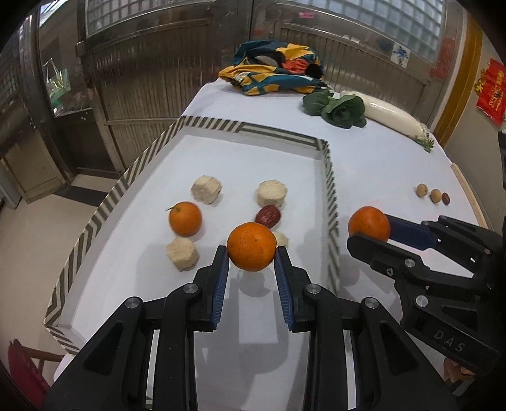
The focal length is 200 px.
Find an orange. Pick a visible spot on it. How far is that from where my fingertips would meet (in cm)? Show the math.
Where the fingertips would meet: at (250, 257), depth ~ 13.1 cm
Orange: at (252, 246), depth ~ 10.9 cm
Forward = object depth - fingertip depth = 10.9 - 13.1 = -2.2 cm
Right of the fingertips ~ 0.1 cm
Down from the fingertips ~ -1.2 cm
Total distance = sqrt(forward**2 + right**2 + down**2) = sqrt((-2.2)**2 + 0.1**2 + (-1.2)**2) = 2.5 cm
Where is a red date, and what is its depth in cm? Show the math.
Position in the image: (268, 216)
Edge pixels: (259, 211), (279, 221)
Span in the image = sqrt((279 - 259)**2 + (221 - 211)**2) = 22 px
Physical span ~ 2.2 cm
Depth = focal length * physical span / span in the image = 200 * 2.2 / 22 = 20.0 cm
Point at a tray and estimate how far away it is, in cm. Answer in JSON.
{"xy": [240, 128], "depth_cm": 26.8}
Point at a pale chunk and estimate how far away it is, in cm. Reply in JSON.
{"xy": [182, 258], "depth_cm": 15.1}
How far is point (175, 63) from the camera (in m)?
0.548
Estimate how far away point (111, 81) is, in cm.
58.5
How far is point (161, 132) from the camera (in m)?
0.821
